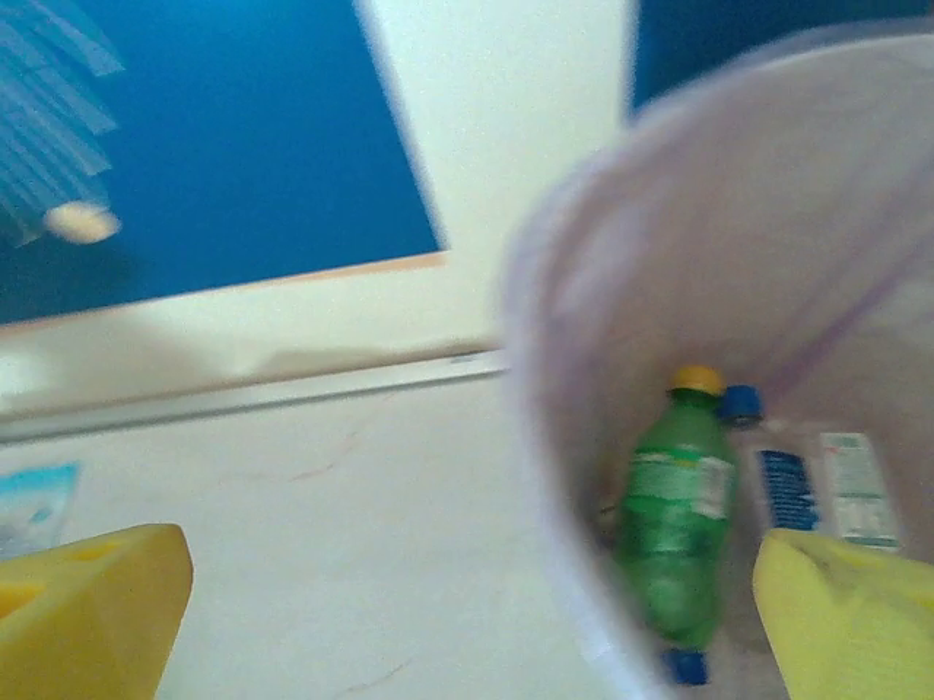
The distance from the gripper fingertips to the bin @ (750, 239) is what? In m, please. Roughly 0.257 m.
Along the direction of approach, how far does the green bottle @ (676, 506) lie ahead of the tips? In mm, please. 160 mm.
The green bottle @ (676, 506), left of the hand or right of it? Hmm, right.
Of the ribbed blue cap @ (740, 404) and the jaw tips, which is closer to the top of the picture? The ribbed blue cap @ (740, 404) is nearer the top of the picture than the jaw tips.
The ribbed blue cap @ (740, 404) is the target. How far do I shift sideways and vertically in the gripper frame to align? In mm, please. Shift 182 mm right and 133 mm down.
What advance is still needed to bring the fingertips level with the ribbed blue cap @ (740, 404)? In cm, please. Around 26.0 cm forward.
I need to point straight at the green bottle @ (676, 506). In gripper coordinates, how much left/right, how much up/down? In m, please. Move the gripper 0.107 m right and 0.133 m down.
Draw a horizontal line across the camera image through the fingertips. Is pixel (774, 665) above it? No.
